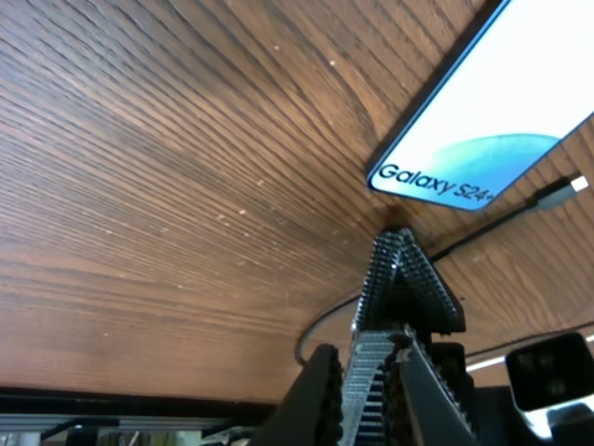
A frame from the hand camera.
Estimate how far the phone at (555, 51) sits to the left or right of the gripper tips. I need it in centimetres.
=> Right: 7.1 centimetres
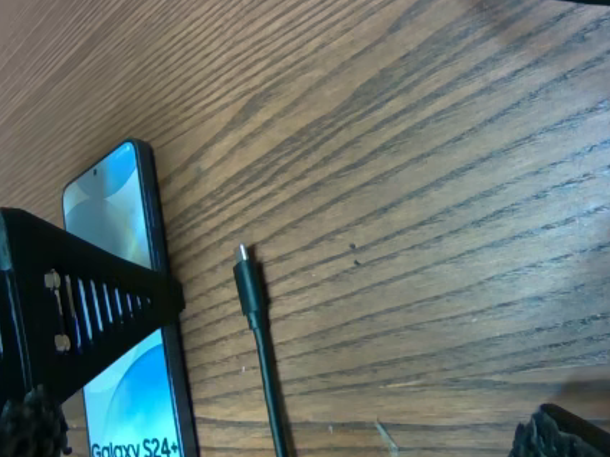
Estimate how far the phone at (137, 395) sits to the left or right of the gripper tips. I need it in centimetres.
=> Left: 7.6 centimetres
